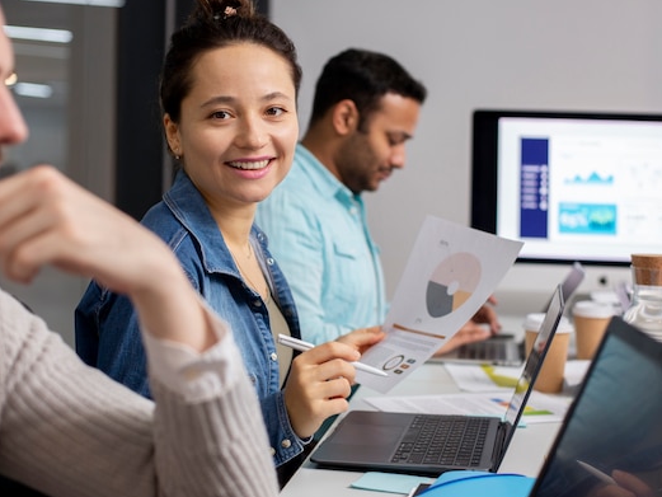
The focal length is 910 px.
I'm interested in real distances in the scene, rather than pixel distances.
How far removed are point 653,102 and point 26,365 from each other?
291cm

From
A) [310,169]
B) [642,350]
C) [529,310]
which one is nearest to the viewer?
[642,350]

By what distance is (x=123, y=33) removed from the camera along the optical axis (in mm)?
2471

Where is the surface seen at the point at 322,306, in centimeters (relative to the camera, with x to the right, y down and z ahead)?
(-2, 15, 234)

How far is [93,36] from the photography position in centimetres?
233

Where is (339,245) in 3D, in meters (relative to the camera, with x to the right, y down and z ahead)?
(0.02, -0.01, 2.39)

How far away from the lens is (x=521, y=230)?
8.51 ft

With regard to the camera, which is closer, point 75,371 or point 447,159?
point 75,371

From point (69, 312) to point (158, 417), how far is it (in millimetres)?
1543

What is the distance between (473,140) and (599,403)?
6.10ft

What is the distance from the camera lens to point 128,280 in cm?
71

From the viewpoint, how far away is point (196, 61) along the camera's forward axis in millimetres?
1466

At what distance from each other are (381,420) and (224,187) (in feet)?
1.47

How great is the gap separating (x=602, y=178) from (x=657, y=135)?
191 millimetres

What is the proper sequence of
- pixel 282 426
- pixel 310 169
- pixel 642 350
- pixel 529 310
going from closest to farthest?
pixel 642 350
pixel 282 426
pixel 310 169
pixel 529 310

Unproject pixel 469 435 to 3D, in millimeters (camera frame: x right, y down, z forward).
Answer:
(204, 275, 1342)

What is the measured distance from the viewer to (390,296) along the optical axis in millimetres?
3364

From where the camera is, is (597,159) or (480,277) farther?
(597,159)

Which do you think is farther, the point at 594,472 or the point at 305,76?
the point at 305,76

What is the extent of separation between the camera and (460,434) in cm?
135

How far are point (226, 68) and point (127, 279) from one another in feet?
2.64

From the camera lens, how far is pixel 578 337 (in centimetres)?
201

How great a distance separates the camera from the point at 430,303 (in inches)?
61.9
